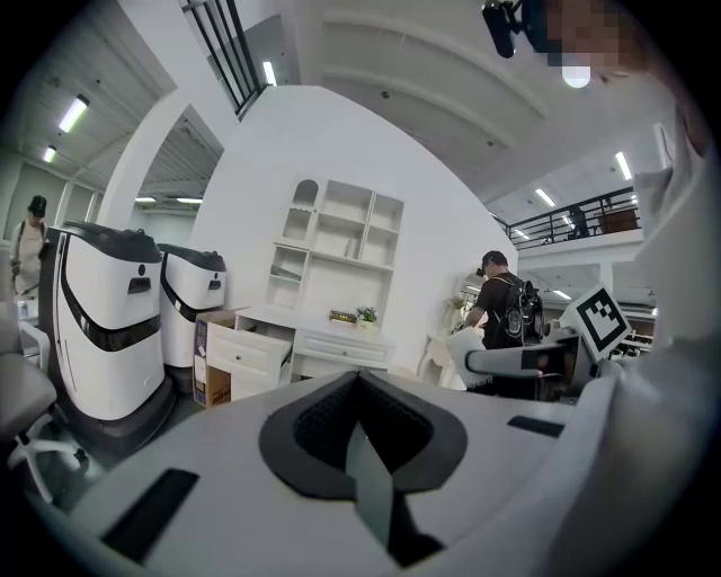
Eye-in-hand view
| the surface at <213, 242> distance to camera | 1.4 m. |
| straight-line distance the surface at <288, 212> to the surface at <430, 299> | 1.5 m. |
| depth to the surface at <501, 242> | 1.8 m. |
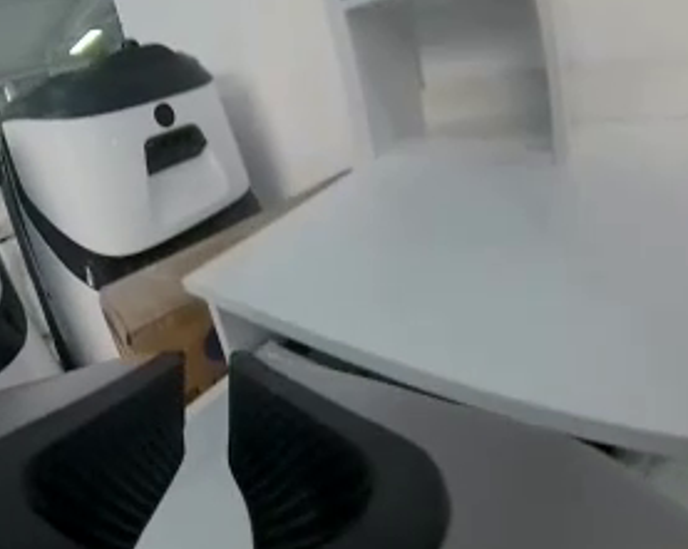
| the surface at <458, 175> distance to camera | 0.5 m. |
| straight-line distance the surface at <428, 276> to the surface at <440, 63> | 0.5 m. |
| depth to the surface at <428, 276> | 0.3 m. |
